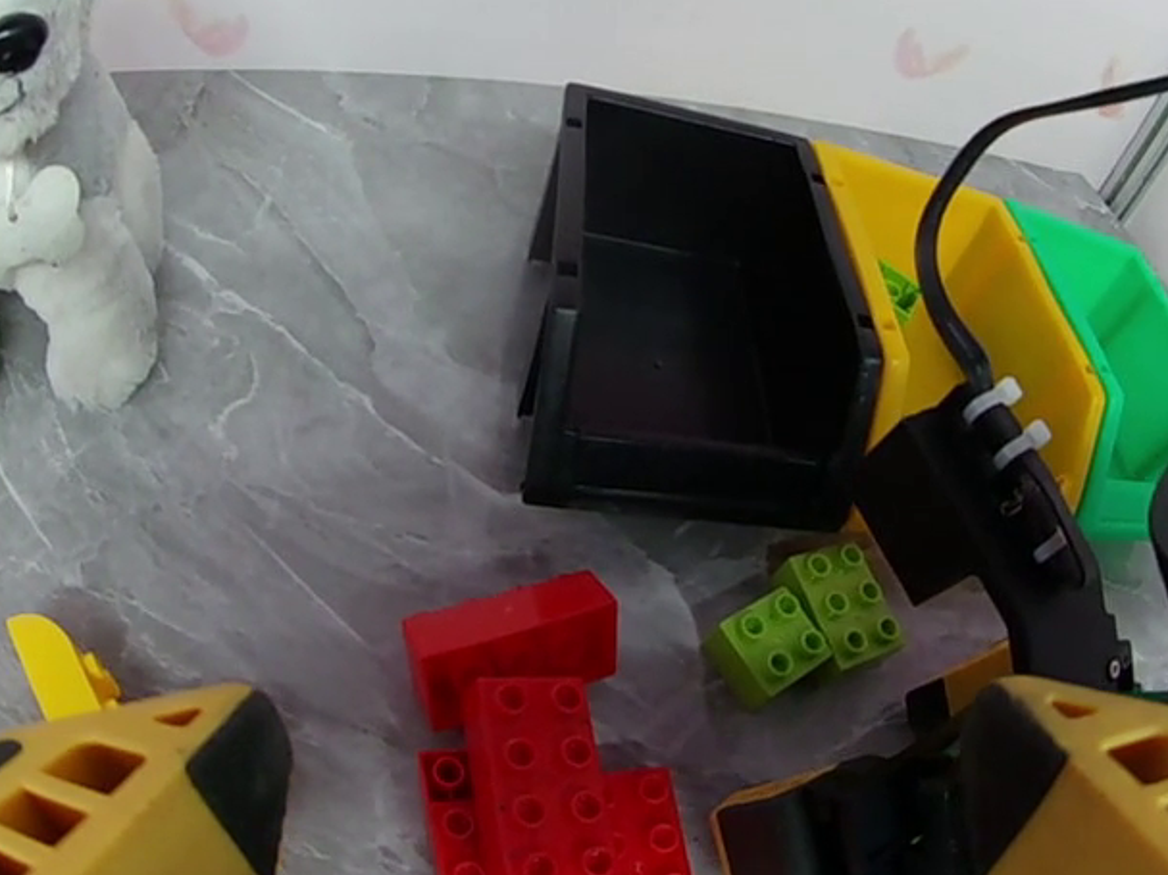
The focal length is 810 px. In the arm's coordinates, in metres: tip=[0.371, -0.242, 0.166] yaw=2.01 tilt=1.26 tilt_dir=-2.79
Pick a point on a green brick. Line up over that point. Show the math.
Green brick: at (766, 643)
Going straight down, the gripper lands at: (507, 844)
Offset right in the picture ≈ 0.086 m
Offset up in the picture ≈ 0.078 m
Picture right, in the arm's axes = (cos(yaw), sin(yaw)) = (cos(2.01), sin(2.01)) = (-0.425, 0.905)
Picture up, in the arm's axes = (-sin(yaw), cos(yaw)) = (-0.905, -0.425)
Move = offset right * picture right + offset up * picture up = 0.086 * (-0.425, 0.905) + 0.078 * (-0.905, -0.425) = (-0.107, 0.045) m
New position = tip + move = (0.371, -0.242) + (-0.107, 0.045) = (0.264, -0.197) m
Distance to move = sqrt((-0.107)^2 + 0.045^2) = 0.116 m
Already lined up (within 0.02 m)? 0.116 >= 0.02, so no
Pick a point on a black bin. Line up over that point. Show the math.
Black bin: at (709, 354)
Going straight down, the gripper lands at: (507, 844)
Offset right in the picture ≈ 0.079 m
Offset up in the picture ≈ 0.222 m
Picture right, in the arm's axes = (cos(yaw), sin(yaw)) = (cos(2.01), sin(2.01)) = (-0.425, 0.905)
Picture up, in the arm's axes = (-sin(yaw), cos(yaw)) = (-0.905, -0.425)
Move = offset right * picture right + offset up * picture up = 0.079 * (-0.425, 0.905) + 0.222 * (-0.905, -0.425) = (-0.234, -0.023) m
New position = tip + move = (0.371, -0.242) + (-0.234, -0.023) = (0.137, -0.265) m
Distance to move = sqrt((-0.234)^2 + (-0.023)^2) = 0.235 m
Already lined up (within 0.02 m)? 0.235 >= 0.02, so no
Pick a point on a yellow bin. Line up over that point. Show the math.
Yellow bin: at (991, 274)
Going straight down, the gripper lands at: (507, 844)
Offset right in the picture ≈ 0.223 m
Offset up in the picture ≈ 0.268 m
Picture right, in the arm's axes = (cos(yaw), sin(yaw)) = (cos(2.01), sin(2.01)) = (-0.425, 0.905)
Picture up, in the arm's axes = (-sin(yaw), cos(yaw)) = (-0.905, -0.425)
Move = offset right * picture right + offset up * picture up = 0.223 * (-0.425, 0.905) + 0.268 * (-0.905, -0.425) = (-0.337, 0.088) m
New position = tip + move = (0.371, -0.242) + (-0.337, 0.088) = (0.034, -0.154) m
Distance to move = sqrt((-0.337)^2 + 0.088^2) = 0.348 m
Already lined up (within 0.02 m)? 0.348 >= 0.02, so no
